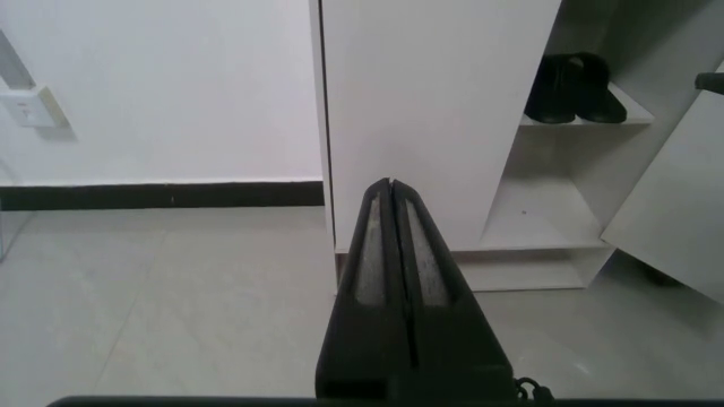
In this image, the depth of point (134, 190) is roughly eight hundred seventy-five millimetres.
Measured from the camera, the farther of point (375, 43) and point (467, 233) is point (467, 233).
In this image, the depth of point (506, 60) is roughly four hundred forty-one millimetres.
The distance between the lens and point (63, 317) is seven hundred twenty-two millimetres.
